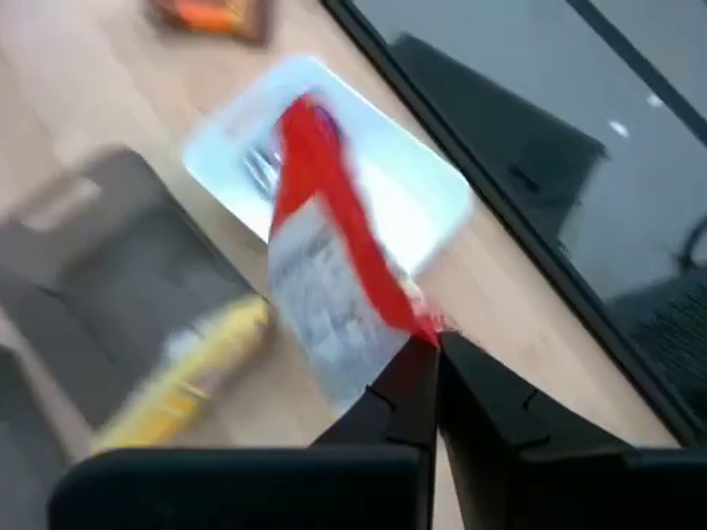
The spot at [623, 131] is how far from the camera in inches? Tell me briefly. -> Its depth is about 56.4 in.
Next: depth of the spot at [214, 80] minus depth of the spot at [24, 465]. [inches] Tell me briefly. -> By about 3.8 in.
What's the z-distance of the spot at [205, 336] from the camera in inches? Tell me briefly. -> Roughly 11.1 in.
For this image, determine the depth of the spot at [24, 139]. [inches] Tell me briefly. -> Close to 18.2 in.
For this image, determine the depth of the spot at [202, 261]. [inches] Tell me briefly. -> About 16.9 in from the camera.
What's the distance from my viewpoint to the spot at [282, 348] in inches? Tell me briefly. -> About 16.2 in from the camera.
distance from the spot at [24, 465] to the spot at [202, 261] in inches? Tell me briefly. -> About 8.1 in.
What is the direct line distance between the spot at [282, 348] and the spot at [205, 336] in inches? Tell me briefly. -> Roughly 5.2 in in a straight line.
